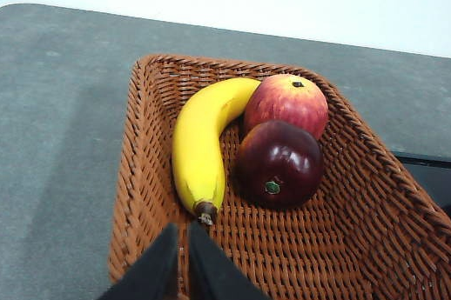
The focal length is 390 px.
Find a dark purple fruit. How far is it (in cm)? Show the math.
Location: (279, 160)
Edge pixels: (238, 151), (320, 179)
Span in the image = √((320 − 238)² + (179 − 151)²) = 87 px
True span ≈ 6.1 cm
Distance from the camera = focal length × true span ÷ span in the image = 390 × 6.1 ÷ 87 = 27.3 cm
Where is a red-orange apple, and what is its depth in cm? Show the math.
Location: (287, 97)
Edge pixels: (248, 103), (327, 107)
Span in the image = √((327 − 248)² + (107 − 103)²) = 79 px
True span ≈ 6.6 cm
Distance from the camera = focal length × true span ÷ span in the image = 390 × 6.6 ÷ 79 = 32.6 cm
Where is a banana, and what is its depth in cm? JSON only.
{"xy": [197, 160], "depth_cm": 27.5}
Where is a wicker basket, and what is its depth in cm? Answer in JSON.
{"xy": [357, 261], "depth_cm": 26.7}
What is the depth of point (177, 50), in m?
0.585
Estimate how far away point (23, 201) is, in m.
0.287
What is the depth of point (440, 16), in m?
0.702
